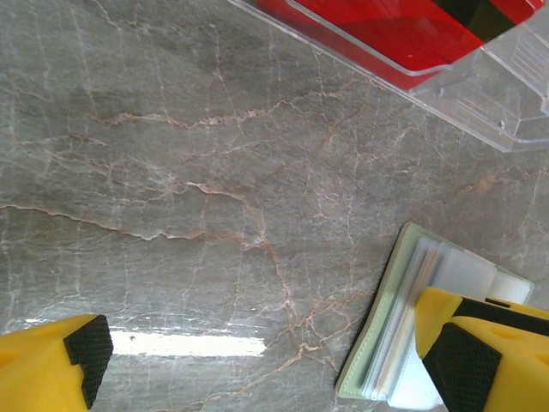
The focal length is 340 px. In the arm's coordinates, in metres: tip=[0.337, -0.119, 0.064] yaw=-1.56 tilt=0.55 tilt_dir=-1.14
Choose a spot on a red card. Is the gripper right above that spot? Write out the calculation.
Red card: at (377, 26)
Going straight down, the gripper lands at: (212, 265)
Error right in the image ≈ 0.062 m
Error up in the image ≈ 0.091 m
Image right, in the arm's axes = (cos(yaw), sin(yaw)) = (cos(-1.56), sin(-1.56)) = (0.011, -1.000)
Image up, in the arm's axes = (-sin(yaw), cos(yaw)) = (1.000, 0.011)
Move = error right · image right + error up · image up = 0.062 · (0.011, -1.000) + 0.091 · (1.000, 0.011) = (0.092, -0.061) m
Goal = tip + move = (0.337, -0.119) + (0.092, -0.061) = (0.429, -0.180) m
Distance to move = √(0.092² + (-0.061)²) = 0.110 m
Lined up (within 0.02 m)? 0.110 ≥ 0.02, so no
